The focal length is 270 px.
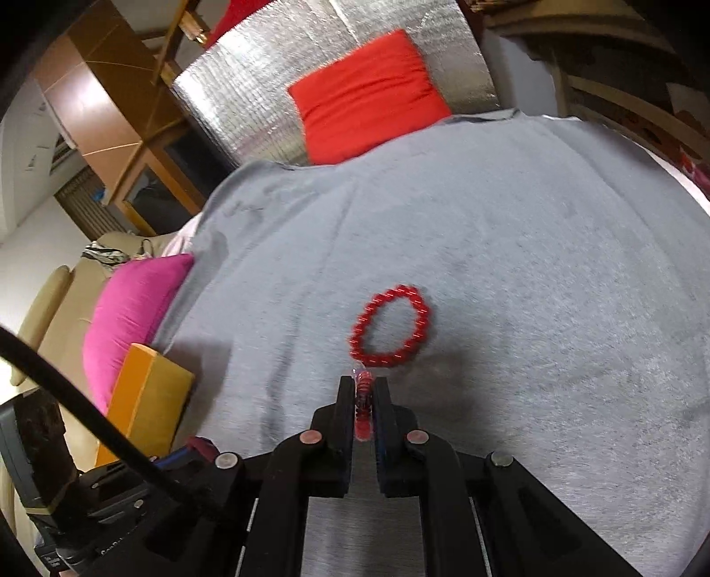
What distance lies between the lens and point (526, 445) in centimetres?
11.2

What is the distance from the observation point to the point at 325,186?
461mm

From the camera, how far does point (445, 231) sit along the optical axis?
0.235m

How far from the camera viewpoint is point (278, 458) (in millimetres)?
67

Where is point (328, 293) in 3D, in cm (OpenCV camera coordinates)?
(-2.9, -1.8, 25.8)

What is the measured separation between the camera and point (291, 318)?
0.262 metres

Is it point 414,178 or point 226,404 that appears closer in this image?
point 226,404

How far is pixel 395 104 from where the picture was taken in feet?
1.733

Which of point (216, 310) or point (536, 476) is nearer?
point (536, 476)

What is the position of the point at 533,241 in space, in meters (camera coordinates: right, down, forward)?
(0.142, -0.057, 0.183)

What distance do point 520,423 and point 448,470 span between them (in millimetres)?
88

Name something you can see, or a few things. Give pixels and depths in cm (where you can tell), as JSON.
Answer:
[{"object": "orange box", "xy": [147, 395], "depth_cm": 23.5}, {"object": "red bead bracelet", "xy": [390, 326]}]

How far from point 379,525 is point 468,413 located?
0.271ft

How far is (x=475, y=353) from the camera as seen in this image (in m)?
0.158

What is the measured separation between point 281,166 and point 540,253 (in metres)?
0.628

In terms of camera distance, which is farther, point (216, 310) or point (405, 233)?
point (216, 310)

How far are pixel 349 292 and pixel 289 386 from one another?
0.319 ft

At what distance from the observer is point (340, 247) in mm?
300
